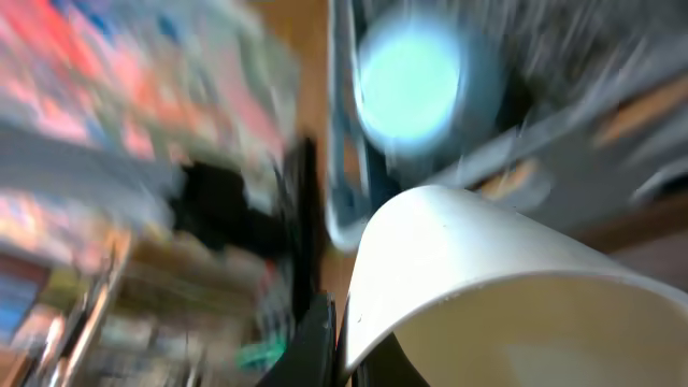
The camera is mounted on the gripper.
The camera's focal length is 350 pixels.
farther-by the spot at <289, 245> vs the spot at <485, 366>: 0.31 m
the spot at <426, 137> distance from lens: 0.25 m
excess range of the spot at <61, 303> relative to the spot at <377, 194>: 1.12 m
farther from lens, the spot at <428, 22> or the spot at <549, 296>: the spot at <428, 22>
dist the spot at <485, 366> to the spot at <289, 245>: 0.33 m
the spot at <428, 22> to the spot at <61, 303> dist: 1.79 m
